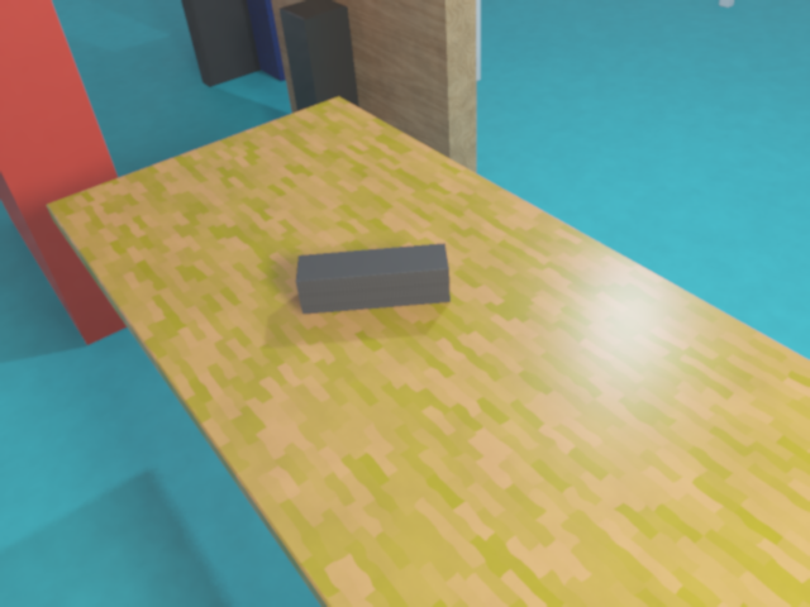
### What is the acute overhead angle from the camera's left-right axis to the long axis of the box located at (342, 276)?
3°

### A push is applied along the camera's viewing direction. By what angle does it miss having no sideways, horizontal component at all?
50°

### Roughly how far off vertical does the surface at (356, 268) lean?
90°

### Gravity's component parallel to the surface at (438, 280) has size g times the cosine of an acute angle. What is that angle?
0°

